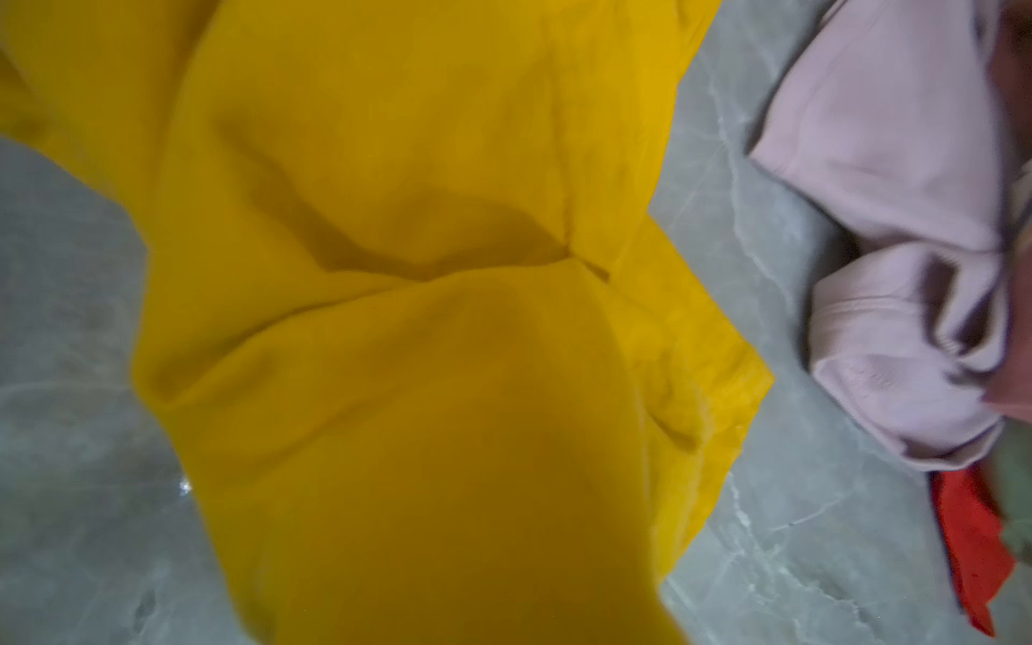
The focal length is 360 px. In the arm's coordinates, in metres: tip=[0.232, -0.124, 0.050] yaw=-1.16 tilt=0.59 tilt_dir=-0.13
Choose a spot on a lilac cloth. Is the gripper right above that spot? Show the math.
Lilac cloth: at (894, 167)
Spot straight below the gripper: (473, 470)
Gap right in the image ≈ 0.200 m
Gap up in the image ≈ 0.121 m
Image right, in the arm's axes = (cos(yaw), sin(yaw)) = (cos(-1.16), sin(-1.16)) = (0.399, -0.917)
Image up, in the arm's axes = (-sin(yaw), cos(yaw)) = (0.917, 0.399)
Move = gap right × image right + gap up × image up = 0.200 × (0.399, -0.917) + 0.121 × (0.917, 0.399) = (0.191, -0.135) m
Goal = tip + move = (0.232, -0.124) + (0.191, -0.135) = (0.423, -0.259) m
Length of the move = √(0.191² + (-0.135)²) = 0.234 m
Lined up (within 0.02 m)? 0.234 ≥ 0.02, so no
